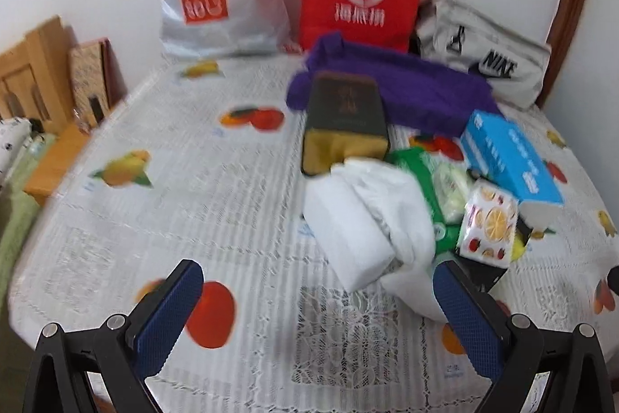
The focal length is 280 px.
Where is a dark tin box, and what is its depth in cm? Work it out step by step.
Position in the image: (344, 123)
Opposite edges: (304, 123), (387, 129)
Size in the image = sqrt((387 - 304)^2 + (129 - 123)^2) = 83 px
Physical size ≈ 7.7 cm
Depth = focal length * physical size / size in the image = 280 * 7.7 / 83 = 26.0 cm
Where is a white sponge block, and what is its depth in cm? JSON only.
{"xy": [346, 231], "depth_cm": 18.1}
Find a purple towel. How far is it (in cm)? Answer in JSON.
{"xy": [396, 87], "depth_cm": 43.2}
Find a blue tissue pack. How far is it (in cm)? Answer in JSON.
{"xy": [510, 157], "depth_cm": 25.8}
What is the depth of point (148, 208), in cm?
22.8
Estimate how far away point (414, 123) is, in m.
0.352
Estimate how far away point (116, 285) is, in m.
0.172
